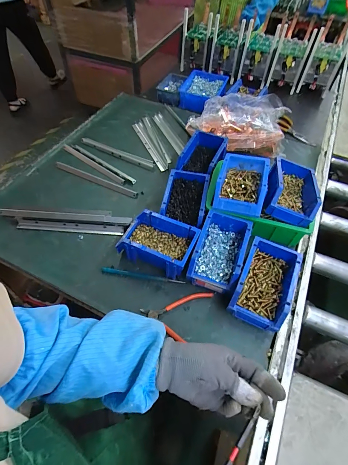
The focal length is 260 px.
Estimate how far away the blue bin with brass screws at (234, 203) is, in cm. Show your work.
Edges: (251, 155), (239, 214)
Real size ≈ 14.5 cm
Size in pixels = √((251 − 239)² + (214 − 155)²) = 60 px
Distance from the camera = focal length × real size ÷ size in pixels = 260 × 14.5 ÷ 60 = 62.8 cm
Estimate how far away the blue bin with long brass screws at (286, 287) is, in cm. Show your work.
Edges: (284, 246), (252, 325)
Real size ≈ 17.4 cm
Size in pixels = √((284 − 252)² + (325 − 246)²) = 85 px
Distance from the camera = focal length × real size ÷ size in pixels = 260 × 17.4 ÷ 85 = 53.2 cm
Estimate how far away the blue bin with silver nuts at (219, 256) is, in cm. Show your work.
Edges: (232, 216), (208, 289)
Real size ≈ 16.8 cm
Size in pixels = √((232 − 208)² + (289 − 216)²) = 77 px
Distance from the camera = focal length × real size ÷ size in pixels = 260 × 16.8 ÷ 77 = 56.7 cm
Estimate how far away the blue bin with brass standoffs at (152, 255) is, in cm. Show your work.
Edges: (128, 227), (189, 256)
Real size ≈ 14.9 cm
Size in pixels = √((189 − 128)² + (256 − 227)²) = 68 px
Distance from the camera = focal length × real size ÷ size in pixels = 260 × 14.9 ÷ 68 = 57.0 cm
